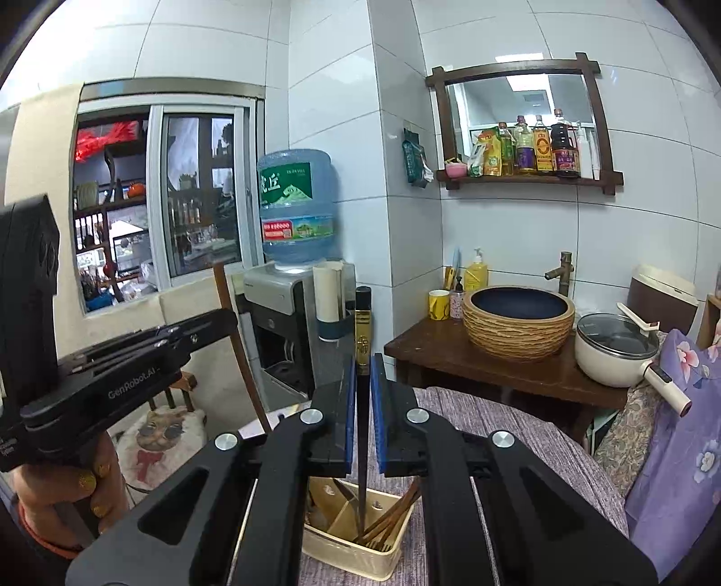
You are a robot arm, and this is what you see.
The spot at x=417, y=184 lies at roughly 35.3 inches from the camera.
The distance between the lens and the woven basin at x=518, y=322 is 24.5 inches.
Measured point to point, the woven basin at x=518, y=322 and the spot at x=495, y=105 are 33.5 inches apart.
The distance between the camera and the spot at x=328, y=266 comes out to 31.4 inches.
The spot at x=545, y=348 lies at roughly 24.5 inches from the camera.
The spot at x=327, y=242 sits 36.2 inches from the camera.
